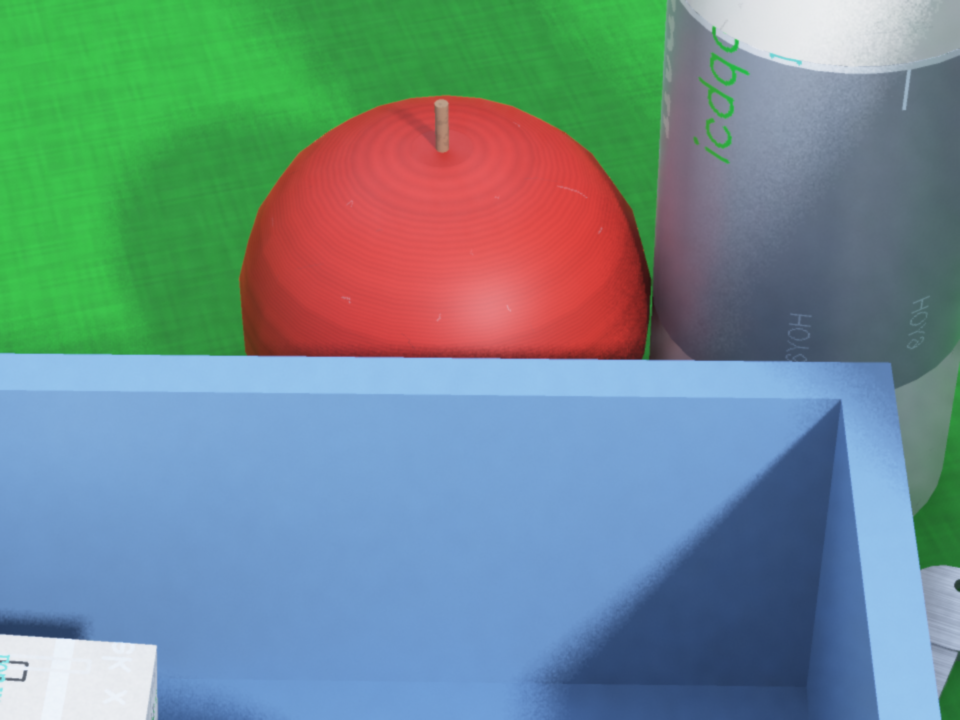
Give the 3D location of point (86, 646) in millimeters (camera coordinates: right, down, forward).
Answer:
(-65, 47, 423)

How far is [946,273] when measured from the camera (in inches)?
18.16

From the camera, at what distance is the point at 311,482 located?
0.436 meters

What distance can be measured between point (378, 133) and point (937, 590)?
13.6 cm

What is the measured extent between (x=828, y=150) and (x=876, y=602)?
8.5 centimetres

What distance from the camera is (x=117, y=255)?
0.565 m

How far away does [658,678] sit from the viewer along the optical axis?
468 mm

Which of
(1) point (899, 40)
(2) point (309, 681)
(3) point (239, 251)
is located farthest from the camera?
(3) point (239, 251)

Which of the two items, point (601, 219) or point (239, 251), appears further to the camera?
point (239, 251)

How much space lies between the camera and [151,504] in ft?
1.444

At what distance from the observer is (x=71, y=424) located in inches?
16.84

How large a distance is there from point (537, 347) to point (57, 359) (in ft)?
0.289

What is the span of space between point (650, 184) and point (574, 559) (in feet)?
0.512

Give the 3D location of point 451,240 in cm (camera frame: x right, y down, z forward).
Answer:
(-0.5, -2.1, 46.1)

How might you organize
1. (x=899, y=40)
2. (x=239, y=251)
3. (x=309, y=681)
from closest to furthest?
(x=899, y=40) < (x=309, y=681) < (x=239, y=251)

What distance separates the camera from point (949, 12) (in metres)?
0.417

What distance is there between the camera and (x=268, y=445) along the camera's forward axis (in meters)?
0.430

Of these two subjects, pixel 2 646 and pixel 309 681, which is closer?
pixel 2 646

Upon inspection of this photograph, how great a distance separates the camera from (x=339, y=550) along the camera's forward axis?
44.7 cm

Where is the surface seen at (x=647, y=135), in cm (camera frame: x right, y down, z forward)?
(3.9, -5.2, 59.6)

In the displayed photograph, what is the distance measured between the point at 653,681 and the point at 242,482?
87mm

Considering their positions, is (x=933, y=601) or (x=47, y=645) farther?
(x=933, y=601)

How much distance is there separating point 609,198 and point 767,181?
0.158 ft
